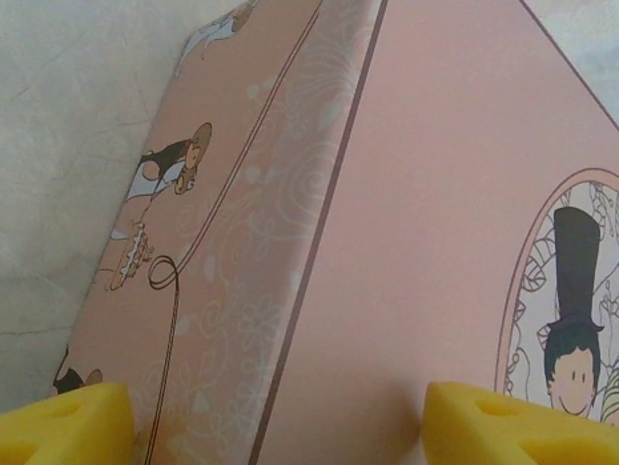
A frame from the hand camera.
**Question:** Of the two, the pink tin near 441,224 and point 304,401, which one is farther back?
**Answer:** pink tin near 441,224

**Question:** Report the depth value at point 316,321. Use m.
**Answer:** 0.080

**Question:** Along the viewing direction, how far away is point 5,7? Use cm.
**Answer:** 12.5

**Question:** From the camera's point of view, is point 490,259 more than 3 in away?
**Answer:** yes

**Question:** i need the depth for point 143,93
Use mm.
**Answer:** 150

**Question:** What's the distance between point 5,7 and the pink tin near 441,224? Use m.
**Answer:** 0.119

